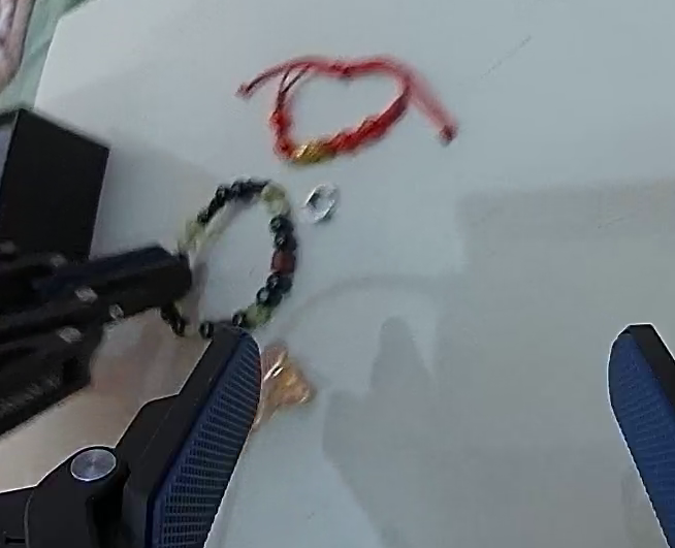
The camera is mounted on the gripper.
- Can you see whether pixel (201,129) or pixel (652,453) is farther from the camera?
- pixel (201,129)
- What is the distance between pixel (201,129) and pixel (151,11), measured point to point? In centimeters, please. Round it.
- about 11 cm
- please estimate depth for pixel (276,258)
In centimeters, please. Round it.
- about 24 cm
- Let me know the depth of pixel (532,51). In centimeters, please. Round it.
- about 19 cm
